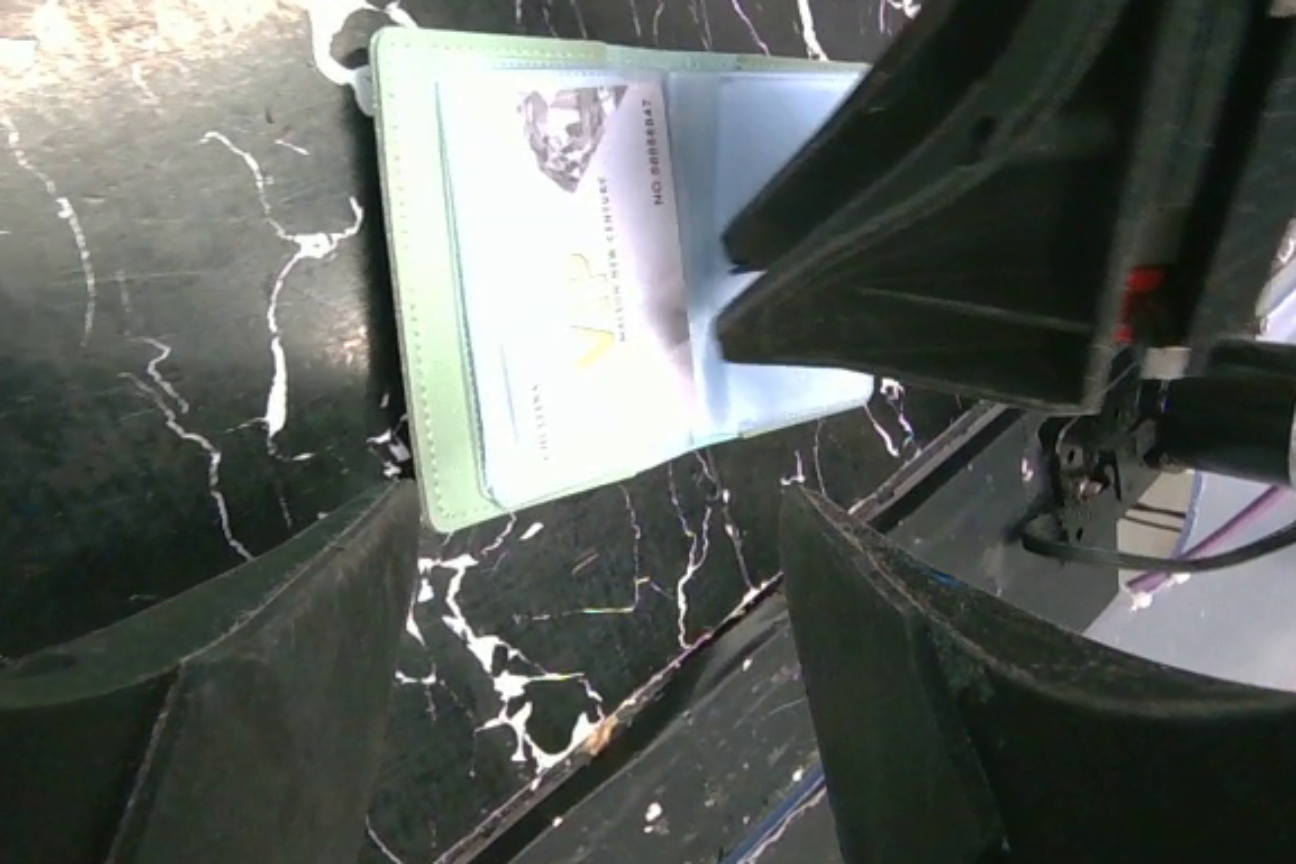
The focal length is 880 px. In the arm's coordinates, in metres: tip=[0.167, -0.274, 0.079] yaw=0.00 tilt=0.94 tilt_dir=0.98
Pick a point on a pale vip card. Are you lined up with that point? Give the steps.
Pale vip card: at (567, 216)
Going straight down, the gripper lands at: (453, 459)
Error right in the image ≈ 0.028 m
Error up in the image ≈ 0.053 m
Image right, in the arm's axes = (cos(yaw), sin(yaw)) = (cos(0.00), sin(0.00)) = (1.000, 0.000)
Image up, in the arm's axes = (-sin(yaw), cos(yaw)) = (0.000, 1.000)
Move = error right · image right + error up · image up = 0.028 · (1.000, 0.000) + 0.053 · (0.000, 1.000) = (0.028, 0.053) m
Goal = tip + move = (0.167, -0.274) + (0.028, 0.053) = (0.195, -0.221) m
Length of the move = √(0.028² + 0.053²) = 0.060 m
Lined up (within 0.02 m)? 0.060 ≥ 0.02, so no
